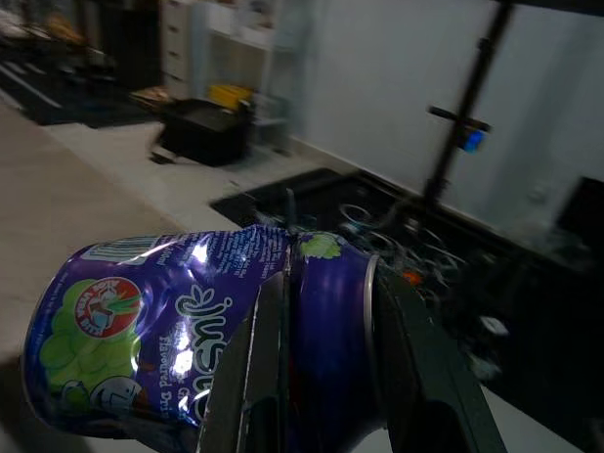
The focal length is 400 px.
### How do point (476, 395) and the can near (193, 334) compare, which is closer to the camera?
Point (476, 395).

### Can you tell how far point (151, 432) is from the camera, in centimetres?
9.7 centimetres.

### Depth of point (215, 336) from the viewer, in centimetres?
10.3 centimetres.

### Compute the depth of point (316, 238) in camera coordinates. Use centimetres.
11.9 centimetres.

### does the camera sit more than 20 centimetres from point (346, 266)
No.

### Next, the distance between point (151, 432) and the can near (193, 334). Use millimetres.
25 millimetres.

